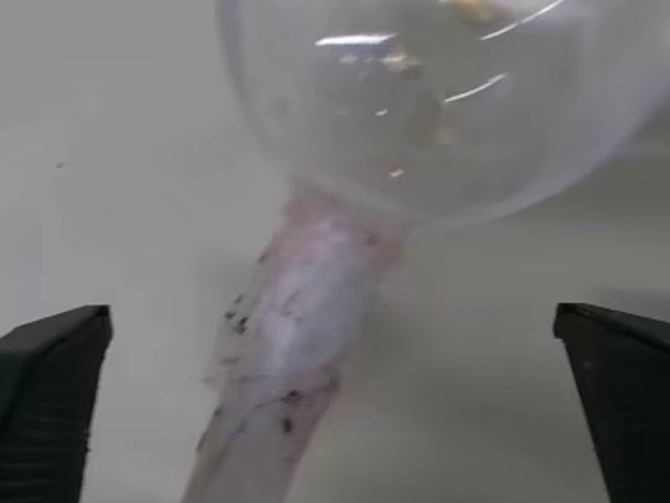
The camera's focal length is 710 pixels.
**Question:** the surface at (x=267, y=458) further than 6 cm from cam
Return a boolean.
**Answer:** True

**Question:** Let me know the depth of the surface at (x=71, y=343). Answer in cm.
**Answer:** Looks like 8.4 cm.

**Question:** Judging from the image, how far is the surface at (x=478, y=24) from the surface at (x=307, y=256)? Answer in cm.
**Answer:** About 4.5 cm.

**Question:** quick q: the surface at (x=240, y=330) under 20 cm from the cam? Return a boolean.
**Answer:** True

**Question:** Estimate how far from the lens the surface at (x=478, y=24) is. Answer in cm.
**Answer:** The camera is 11.2 cm from the surface at (x=478, y=24).

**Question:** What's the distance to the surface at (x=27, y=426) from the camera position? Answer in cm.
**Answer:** 6.8 cm or so.

